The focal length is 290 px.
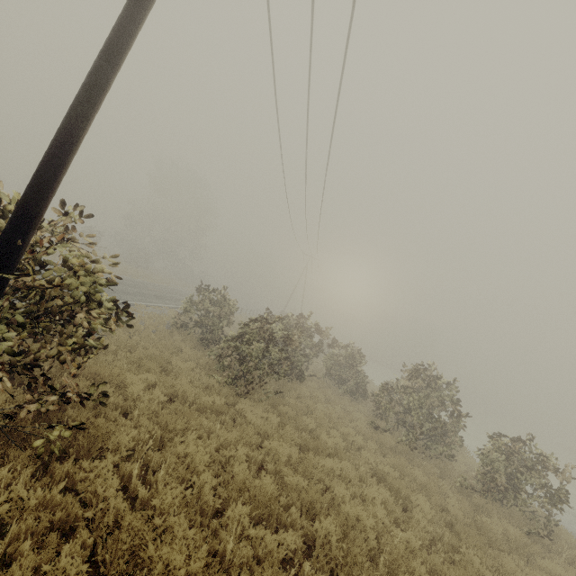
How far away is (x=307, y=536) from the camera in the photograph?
5184 millimetres

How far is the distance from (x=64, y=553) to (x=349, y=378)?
14717mm

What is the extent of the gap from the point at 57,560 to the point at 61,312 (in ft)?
10.5

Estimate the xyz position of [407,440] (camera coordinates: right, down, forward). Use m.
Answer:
(5.12, 6.55, 12.37)

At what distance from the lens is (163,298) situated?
22.9 metres

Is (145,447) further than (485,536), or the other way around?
(485,536)

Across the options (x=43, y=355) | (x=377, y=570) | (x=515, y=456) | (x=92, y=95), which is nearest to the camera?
(x=92, y=95)

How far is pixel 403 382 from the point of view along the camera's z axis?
1307 cm

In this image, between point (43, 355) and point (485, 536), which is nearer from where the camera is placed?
point (43, 355)

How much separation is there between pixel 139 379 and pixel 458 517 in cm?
932

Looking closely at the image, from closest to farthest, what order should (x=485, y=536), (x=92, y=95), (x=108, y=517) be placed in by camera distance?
(x=92, y=95)
(x=108, y=517)
(x=485, y=536)

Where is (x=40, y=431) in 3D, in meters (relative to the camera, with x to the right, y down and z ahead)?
(-4.11, 2.39, 4.79)

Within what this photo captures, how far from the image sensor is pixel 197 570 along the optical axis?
3328mm

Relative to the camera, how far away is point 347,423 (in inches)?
461

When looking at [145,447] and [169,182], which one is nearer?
[145,447]

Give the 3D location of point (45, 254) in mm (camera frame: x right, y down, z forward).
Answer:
(-3546, -493, 4211)

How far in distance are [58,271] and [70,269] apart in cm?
77

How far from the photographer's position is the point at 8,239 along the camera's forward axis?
3.39m

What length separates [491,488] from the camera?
29.9 feet
